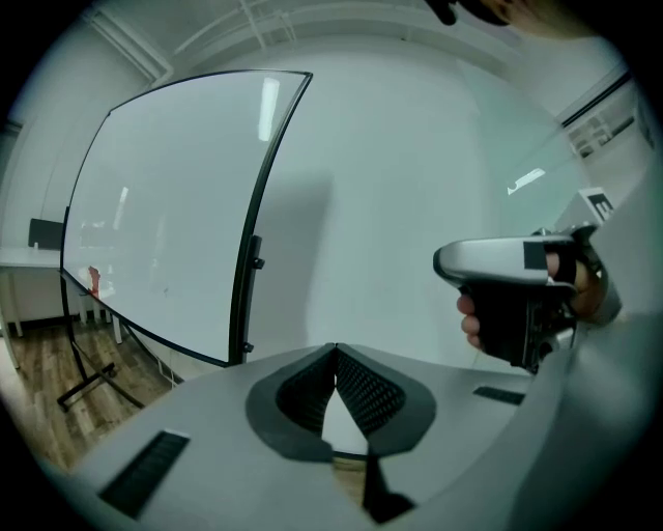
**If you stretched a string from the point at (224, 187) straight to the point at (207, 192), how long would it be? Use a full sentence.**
The estimated distance from the point at (207, 192) to the point at (224, 187) is 50 millimetres.

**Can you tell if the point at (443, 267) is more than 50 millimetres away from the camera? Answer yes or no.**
Yes.

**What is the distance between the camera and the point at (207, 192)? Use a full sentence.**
In camera coordinates, the point at (207, 192) has a depth of 295 millimetres.

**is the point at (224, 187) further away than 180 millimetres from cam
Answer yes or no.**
Yes.

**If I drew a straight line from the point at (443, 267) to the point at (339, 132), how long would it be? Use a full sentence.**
The straight-line distance between the point at (443, 267) and the point at (339, 132) is 794 millimetres.

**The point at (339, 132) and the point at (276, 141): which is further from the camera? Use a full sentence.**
Given the point at (339, 132) and the point at (276, 141), the farther one from the lens is the point at (339, 132).

